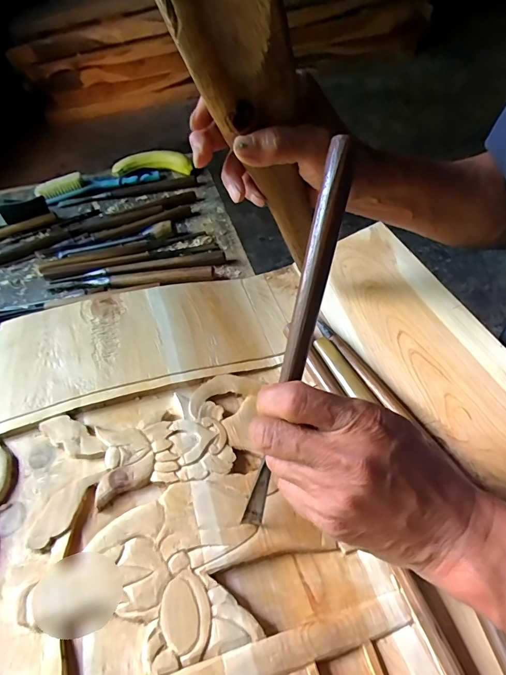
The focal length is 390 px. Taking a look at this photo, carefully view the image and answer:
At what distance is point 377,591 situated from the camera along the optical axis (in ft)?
0.87

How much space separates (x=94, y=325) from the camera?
40.2 centimetres

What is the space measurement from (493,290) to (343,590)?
1.15 m

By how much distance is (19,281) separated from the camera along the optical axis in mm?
586

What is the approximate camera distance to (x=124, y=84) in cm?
239.8

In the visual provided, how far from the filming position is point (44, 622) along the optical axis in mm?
232

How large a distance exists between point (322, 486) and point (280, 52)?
25.6 centimetres

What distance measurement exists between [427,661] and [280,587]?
0.10 metres

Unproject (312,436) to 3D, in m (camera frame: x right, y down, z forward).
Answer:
(0.034, 0.057, 0.222)

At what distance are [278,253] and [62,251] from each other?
0.82 metres

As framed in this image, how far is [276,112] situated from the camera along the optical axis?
25.9cm

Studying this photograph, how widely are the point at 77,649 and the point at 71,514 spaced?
7.8 cm

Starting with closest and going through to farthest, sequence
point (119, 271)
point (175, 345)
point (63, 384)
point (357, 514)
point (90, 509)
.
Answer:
1. point (357, 514)
2. point (90, 509)
3. point (63, 384)
4. point (175, 345)
5. point (119, 271)

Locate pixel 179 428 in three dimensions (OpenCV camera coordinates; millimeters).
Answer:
(-62, 77, 327)

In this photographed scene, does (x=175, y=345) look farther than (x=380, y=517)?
Yes

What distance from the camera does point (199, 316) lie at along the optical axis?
424mm

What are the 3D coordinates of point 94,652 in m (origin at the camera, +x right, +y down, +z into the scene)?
(-0.094, 0.187, 0.230)

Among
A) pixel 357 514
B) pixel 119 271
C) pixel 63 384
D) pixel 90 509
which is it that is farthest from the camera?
pixel 119 271

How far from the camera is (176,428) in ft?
1.07

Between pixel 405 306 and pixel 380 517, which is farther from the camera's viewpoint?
pixel 405 306

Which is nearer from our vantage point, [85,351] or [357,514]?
[357,514]

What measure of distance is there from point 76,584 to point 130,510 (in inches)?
2.07

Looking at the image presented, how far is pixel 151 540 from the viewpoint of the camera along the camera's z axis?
265mm
